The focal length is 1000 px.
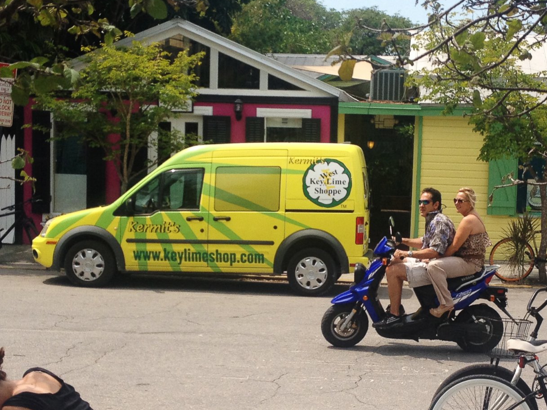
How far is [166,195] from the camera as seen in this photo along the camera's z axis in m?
15.1

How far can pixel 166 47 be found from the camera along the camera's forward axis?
2080 cm

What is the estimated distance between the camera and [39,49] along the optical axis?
20816 millimetres

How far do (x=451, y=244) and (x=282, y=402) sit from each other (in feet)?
10.3

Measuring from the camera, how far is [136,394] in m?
8.44

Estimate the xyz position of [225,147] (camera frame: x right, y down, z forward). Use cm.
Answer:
(-71, -85, 1511)

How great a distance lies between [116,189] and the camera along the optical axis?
21919 millimetres

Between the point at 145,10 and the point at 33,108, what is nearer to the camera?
the point at 145,10

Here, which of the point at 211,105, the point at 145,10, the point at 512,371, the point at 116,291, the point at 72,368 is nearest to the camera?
the point at 145,10

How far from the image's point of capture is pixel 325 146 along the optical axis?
48.8 feet

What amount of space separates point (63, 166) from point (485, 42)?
1788 cm

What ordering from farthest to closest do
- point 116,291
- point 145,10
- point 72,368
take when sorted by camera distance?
point 116,291, point 72,368, point 145,10

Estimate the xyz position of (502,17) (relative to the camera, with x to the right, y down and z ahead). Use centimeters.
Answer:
(108, -88, 473)

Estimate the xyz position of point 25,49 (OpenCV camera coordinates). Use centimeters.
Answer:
(-507, -319, 2108)

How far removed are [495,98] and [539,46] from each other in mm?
10063

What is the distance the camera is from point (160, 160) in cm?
1967

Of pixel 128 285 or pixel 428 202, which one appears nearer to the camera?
pixel 428 202

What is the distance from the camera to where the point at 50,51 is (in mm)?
20087

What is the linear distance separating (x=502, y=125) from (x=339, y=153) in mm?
3759

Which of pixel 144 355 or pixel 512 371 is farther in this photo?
pixel 144 355

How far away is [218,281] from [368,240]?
357 centimetres

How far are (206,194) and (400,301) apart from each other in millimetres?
5059

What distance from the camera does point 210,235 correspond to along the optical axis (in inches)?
586
